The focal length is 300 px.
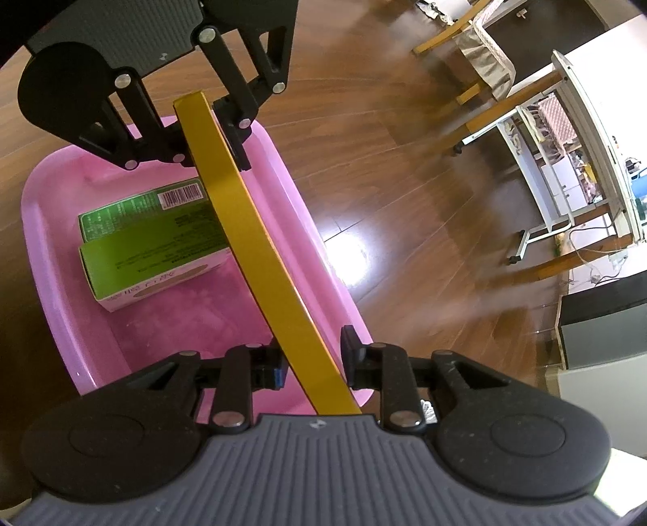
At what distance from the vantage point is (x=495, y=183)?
4.312ft

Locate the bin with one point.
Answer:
[45, 243]

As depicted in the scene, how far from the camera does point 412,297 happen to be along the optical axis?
0.712 metres

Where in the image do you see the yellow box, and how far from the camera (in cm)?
(259, 239), 11.1 cm

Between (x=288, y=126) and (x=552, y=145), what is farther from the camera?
(x=552, y=145)

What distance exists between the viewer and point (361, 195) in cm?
70.9

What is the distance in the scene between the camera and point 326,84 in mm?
774

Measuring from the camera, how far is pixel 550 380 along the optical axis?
118.3 cm

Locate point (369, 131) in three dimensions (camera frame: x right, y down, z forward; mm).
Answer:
(145, -381, 812)

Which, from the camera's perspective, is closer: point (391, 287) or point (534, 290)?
point (391, 287)

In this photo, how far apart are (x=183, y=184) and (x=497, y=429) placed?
0.807 feet

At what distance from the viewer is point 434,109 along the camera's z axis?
45.65 inches

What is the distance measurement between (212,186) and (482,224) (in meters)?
1.180

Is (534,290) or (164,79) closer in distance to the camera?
(164,79)

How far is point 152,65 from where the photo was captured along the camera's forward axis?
3.65 inches

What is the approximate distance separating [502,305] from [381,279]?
674mm

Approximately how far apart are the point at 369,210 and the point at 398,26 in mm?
1534

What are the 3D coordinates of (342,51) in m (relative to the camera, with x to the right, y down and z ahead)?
(0.082, -0.765, 0.898)

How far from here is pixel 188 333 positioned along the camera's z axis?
0.783 ft

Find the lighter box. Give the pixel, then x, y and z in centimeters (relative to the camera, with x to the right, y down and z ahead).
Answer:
[154, 259], at (-10.7, -0.2, 17.4)
